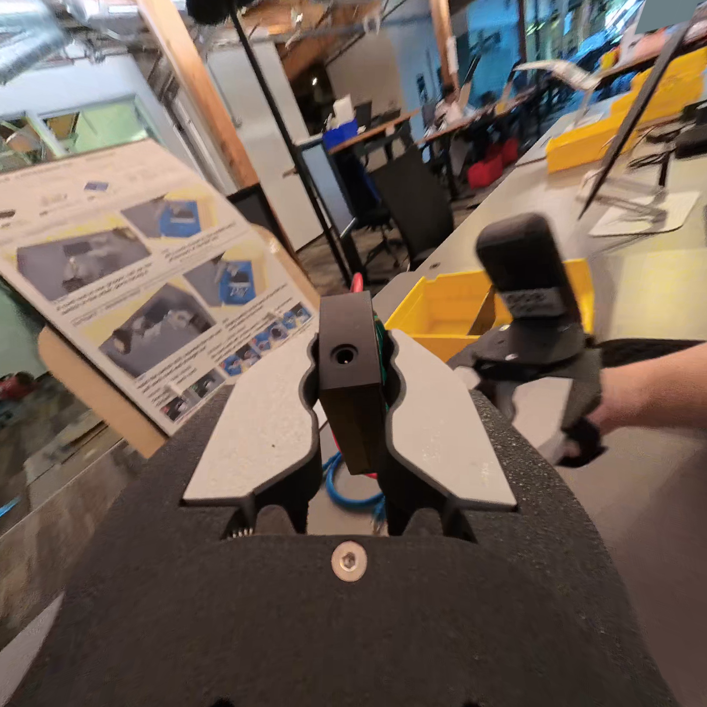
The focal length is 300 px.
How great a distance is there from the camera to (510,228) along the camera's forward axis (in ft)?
0.603

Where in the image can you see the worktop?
(631,535)

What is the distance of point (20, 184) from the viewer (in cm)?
38.3

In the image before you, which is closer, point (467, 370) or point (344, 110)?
point (467, 370)

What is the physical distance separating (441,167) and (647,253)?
4.490m

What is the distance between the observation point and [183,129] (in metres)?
3.943

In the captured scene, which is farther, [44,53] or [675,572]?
[44,53]

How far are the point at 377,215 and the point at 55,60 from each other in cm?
318.7

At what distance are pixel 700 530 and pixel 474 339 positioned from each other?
270mm

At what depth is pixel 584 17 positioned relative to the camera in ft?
14.154

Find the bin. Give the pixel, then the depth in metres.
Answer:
(440, 317), 0.666 metres

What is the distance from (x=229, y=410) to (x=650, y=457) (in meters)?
0.430

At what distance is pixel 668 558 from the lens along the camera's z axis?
25.2cm

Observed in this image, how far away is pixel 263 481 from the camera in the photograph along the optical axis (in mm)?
65

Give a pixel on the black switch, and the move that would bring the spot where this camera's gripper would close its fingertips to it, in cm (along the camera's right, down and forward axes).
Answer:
[350, 376], offset (0.0, 1.7, -3.6)

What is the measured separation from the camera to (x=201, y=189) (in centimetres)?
46.7

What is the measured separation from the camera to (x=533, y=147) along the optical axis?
69.93 inches

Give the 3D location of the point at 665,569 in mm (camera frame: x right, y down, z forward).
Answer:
(261, 180, 248)

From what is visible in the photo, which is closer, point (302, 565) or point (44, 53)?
point (302, 565)

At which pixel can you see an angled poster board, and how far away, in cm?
(145, 283), 38.7 cm

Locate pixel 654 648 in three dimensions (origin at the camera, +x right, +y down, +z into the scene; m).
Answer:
(0.222, 0.218, 0.219)
